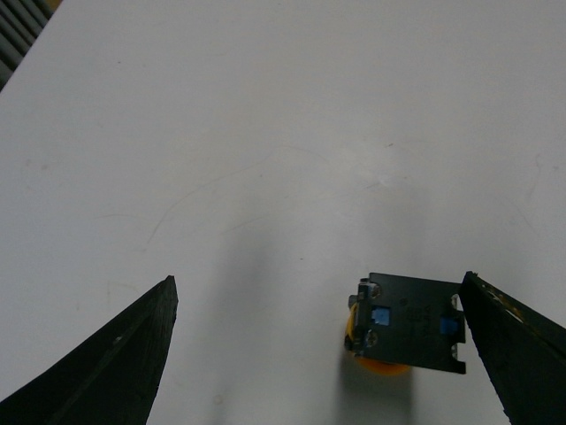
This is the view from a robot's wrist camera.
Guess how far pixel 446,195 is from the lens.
Depth: 22.4 centimetres.

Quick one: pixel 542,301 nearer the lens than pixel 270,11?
yes

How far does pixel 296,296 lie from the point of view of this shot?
Close to 20.6 centimetres.

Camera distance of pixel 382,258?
It's about 21.0 centimetres away.

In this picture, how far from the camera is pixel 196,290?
The depth is 21.3 centimetres.

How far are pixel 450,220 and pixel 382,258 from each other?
Approximately 5.0 centimetres.

